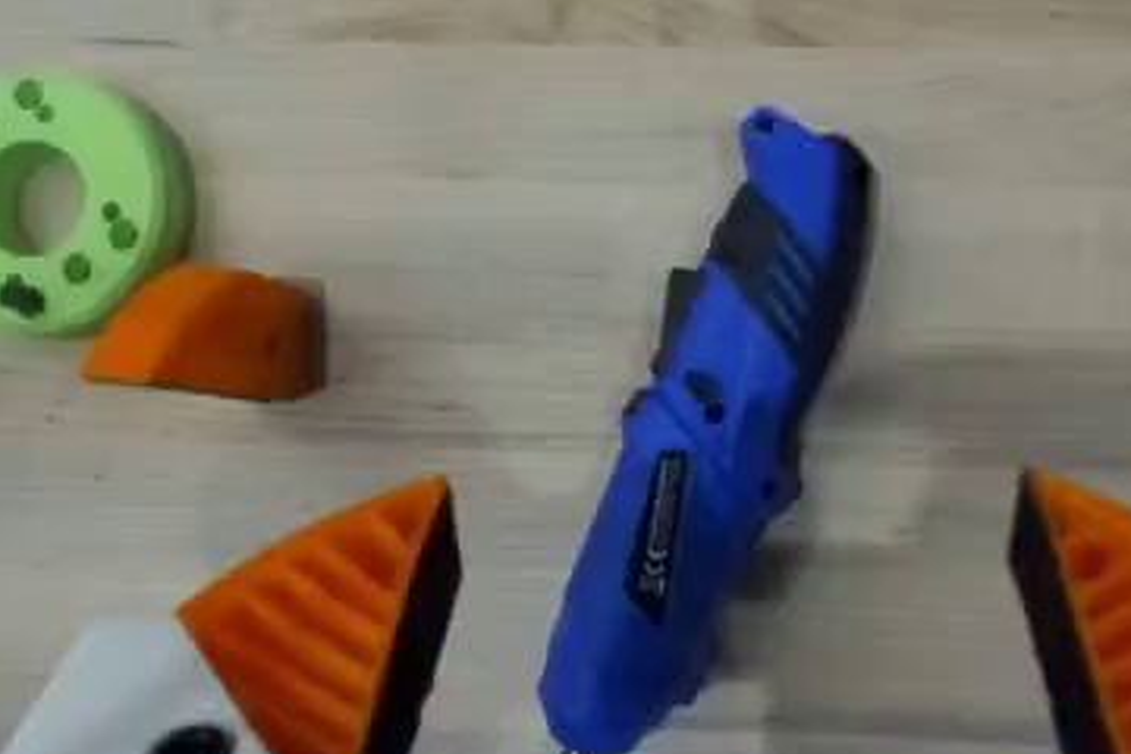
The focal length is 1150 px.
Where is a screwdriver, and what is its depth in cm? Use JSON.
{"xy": [705, 463], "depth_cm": 33.6}
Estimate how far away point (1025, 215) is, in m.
0.370
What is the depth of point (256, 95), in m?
0.391
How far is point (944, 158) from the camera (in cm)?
37.3
